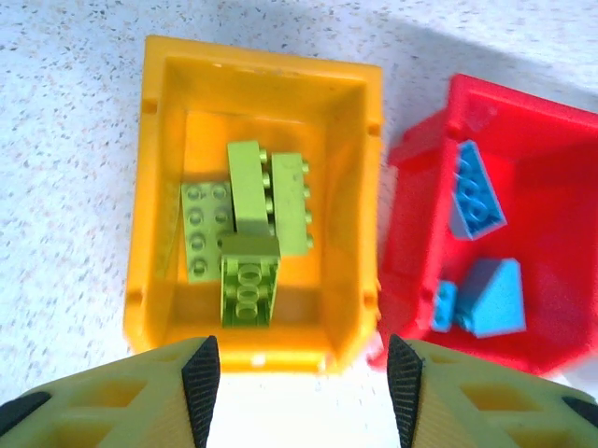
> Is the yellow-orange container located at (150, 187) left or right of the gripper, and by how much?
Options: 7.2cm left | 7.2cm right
7.2cm left
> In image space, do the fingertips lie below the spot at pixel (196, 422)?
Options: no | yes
no
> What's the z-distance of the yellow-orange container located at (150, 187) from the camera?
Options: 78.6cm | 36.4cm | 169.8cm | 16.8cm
16.8cm
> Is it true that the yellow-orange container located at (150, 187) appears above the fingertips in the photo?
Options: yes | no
yes
